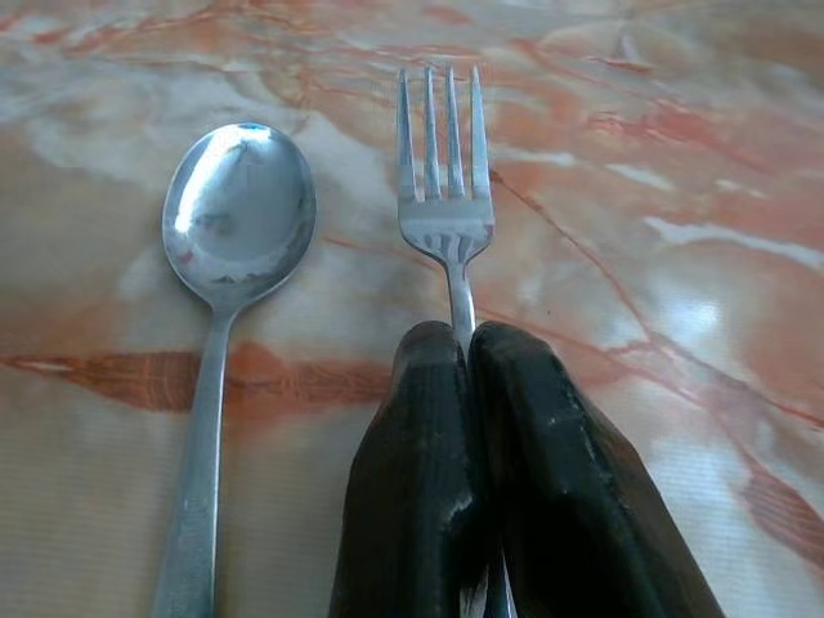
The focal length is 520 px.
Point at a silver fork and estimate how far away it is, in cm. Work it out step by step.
Location: (451, 225)
Edge pixels: (398, 212), (492, 210)
Size in pixels = √((492 − 398)² + (212 − 210)²) = 94 px
True size ≈ 2.6 cm
Distance from the camera = focal length × true size ÷ size in pixels = 520 × 2.6 ÷ 94 = 14.4 cm
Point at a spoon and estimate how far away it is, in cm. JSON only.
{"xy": [238, 209], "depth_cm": 12.1}
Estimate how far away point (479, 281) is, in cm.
12.9
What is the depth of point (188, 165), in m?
0.125
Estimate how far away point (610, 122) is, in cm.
18.4
